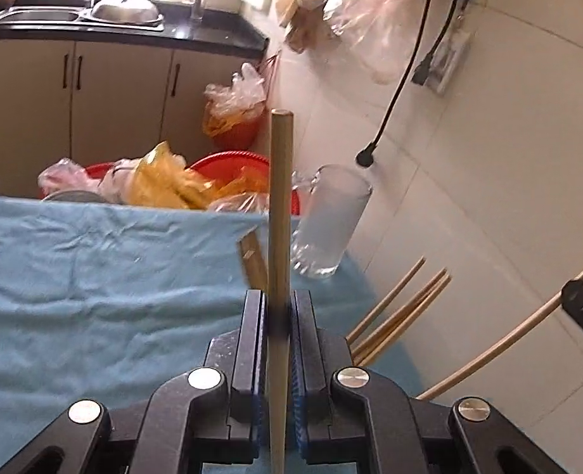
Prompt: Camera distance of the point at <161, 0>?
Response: About 150.9 centimeters.

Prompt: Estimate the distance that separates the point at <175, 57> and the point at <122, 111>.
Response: About 28.7 centimeters.

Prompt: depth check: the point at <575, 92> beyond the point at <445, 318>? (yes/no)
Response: No.

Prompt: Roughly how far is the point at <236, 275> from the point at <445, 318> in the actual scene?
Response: About 33.9 centimeters.

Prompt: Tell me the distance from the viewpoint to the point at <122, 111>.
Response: About 131.3 centimeters.

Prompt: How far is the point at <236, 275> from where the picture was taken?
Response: About 53.2 centimeters.

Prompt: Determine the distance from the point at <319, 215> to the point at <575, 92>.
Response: About 38.4 centimeters.

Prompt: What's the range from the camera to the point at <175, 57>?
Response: About 125.0 centimeters.

